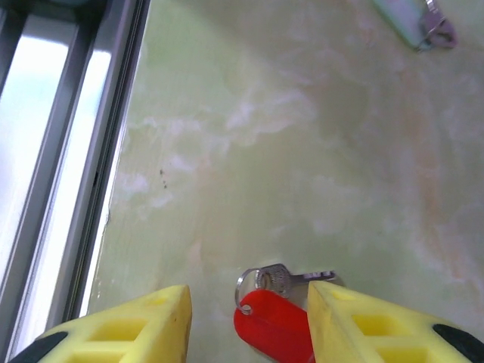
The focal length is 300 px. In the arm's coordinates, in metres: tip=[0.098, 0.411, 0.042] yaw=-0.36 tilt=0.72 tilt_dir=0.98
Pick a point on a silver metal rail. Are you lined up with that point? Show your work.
Silver metal rail: pixel (69, 151)
Where the gripper would land if lowered vertically: (236, 289)
Offset right in the image ≈ -0.069 m
Offset up in the image ≈ 0.056 m
Image right, in the arm's axes = (cos(yaw), sin(yaw)) = (cos(-0.36), sin(-0.36)) = (0.936, -0.352)
Image up, in the arm's axes = (-sin(yaw), cos(yaw)) = (0.352, 0.936)
Move = offset right × image right + offset up × image up = -0.069 × (0.936, -0.352) + 0.056 × (0.352, 0.936) = (-0.045, 0.077) m
Target = tip + move = (0.098, 0.411) + (-0.045, 0.077) = (0.053, 0.488) m
Length of the move = √((-0.045)² + 0.077²) = 0.089 m
Lined up (within 0.02 m)? 0.089 ≥ 0.02, so no
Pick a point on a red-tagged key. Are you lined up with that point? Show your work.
Red-tagged key: pixel (273, 324)
Where the gripper would land if lowered vertically: (236, 289)
Offset right in the image ≈ 0.014 m
Offset up in the image ≈ -0.014 m
Image right, in the arm's axes = (cos(yaw), sin(yaw)) = (cos(-0.36), sin(-0.36)) = (0.936, -0.352)
Image up, in the arm's axes = (-sin(yaw), cos(yaw)) = (0.352, 0.936)
Move = offset right × image right + offset up × image up = 0.014 × (0.936, -0.352) + (-0.014) × (0.352, 0.936) = (0.008, -0.018) m
Target = tip + move = (0.098, 0.411) + (0.008, -0.018) = (0.106, 0.393) m
Length of the move = √(0.008² + (-0.018)²) = 0.01970 m
Lined up (within 0.02 m)? 0.01970 < 0.02, so yes
